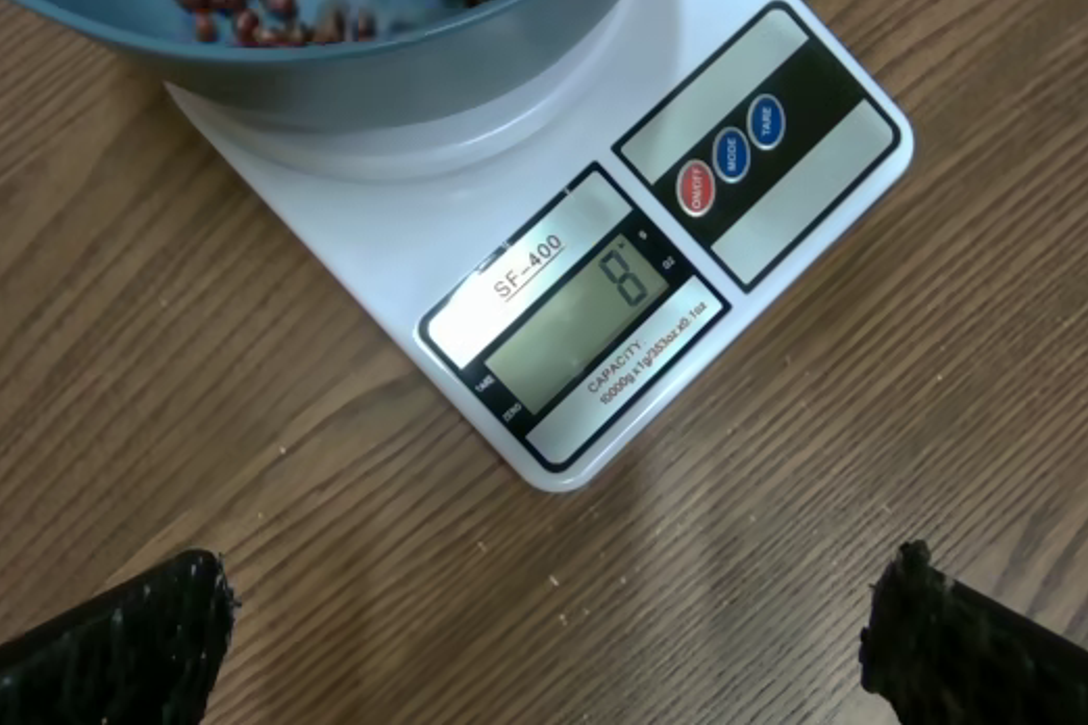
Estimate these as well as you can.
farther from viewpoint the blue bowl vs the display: The display
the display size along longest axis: 0.051 meters
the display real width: 0.020 meters
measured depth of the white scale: 0.184 meters
